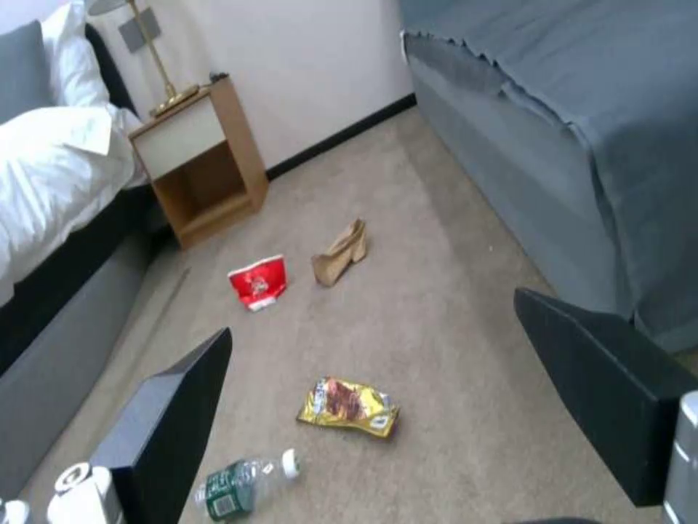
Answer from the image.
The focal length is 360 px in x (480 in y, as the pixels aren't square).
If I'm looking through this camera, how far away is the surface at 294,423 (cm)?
65.6 centimeters
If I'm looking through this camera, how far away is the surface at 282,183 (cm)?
174.9 centimeters
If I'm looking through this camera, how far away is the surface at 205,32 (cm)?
162.6 centimeters
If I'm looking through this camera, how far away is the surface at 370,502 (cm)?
50.1 centimeters
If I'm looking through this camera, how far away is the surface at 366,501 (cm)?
50.5 centimeters
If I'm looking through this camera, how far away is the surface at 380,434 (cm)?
54.6 centimeters
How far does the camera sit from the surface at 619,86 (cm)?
35.3 centimeters
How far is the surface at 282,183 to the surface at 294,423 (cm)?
122.3 centimeters
